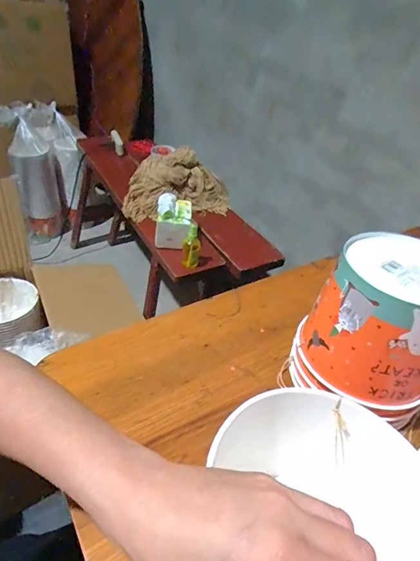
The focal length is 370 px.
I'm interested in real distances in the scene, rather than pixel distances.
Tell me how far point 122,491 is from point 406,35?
0.988m

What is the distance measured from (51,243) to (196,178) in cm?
85.5

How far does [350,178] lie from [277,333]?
673 millimetres

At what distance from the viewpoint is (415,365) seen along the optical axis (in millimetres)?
367

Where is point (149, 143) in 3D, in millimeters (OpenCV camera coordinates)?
(-258, -587, 1571)

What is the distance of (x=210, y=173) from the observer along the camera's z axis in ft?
3.996

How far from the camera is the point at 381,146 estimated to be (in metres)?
0.912

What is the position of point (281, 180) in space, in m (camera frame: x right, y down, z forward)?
(0.238, -0.330, 1.213)

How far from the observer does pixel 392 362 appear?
14.46 inches

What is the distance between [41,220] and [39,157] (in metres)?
0.273

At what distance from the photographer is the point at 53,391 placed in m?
0.257

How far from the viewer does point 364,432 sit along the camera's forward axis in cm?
30.0

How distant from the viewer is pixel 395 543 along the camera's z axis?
0.805ft

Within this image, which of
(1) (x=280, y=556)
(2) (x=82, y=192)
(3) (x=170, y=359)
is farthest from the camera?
(2) (x=82, y=192)

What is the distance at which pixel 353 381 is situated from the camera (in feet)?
1.296

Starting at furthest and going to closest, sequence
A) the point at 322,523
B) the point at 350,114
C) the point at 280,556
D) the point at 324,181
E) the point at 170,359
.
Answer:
the point at 324,181, the point at 350,114, the point at 170,359, the point at 322,523, the point at 280,556

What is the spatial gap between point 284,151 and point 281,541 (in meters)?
1.164

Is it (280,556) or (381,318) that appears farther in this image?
(381,318)

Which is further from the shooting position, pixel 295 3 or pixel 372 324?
pixel 295 3

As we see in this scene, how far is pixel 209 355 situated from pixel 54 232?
1455mm

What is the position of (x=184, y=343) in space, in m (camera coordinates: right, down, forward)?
(-0.035, 0.087, 0.510)

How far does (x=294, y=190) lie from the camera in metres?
1.189

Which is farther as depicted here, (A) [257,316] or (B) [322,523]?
(A) [257,316]
